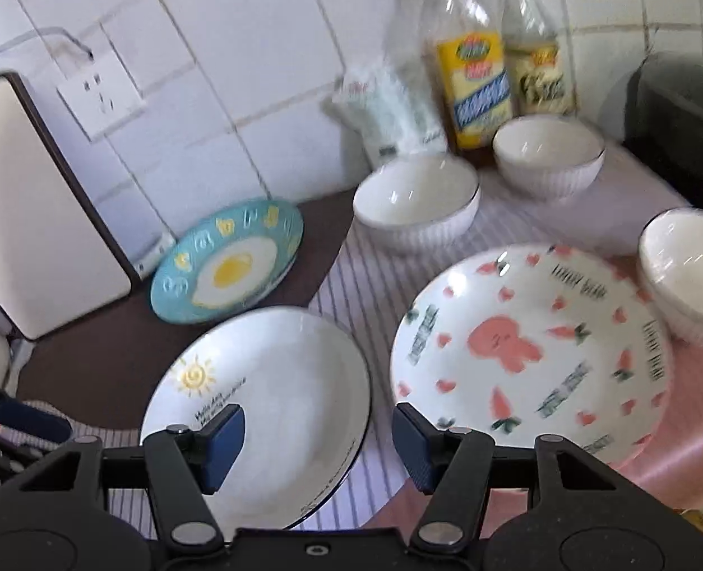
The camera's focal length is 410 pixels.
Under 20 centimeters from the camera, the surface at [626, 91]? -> No
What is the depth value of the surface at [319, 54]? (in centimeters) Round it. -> Approximately 41 centimeters
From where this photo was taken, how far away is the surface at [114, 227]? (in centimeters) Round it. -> Approximately 51 centimeters
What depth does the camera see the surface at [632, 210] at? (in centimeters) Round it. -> Approximately 35 centimeters
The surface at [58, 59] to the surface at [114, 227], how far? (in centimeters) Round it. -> Approximately 25 centimeters
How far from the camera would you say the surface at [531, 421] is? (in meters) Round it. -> Approximately 0.25 meters
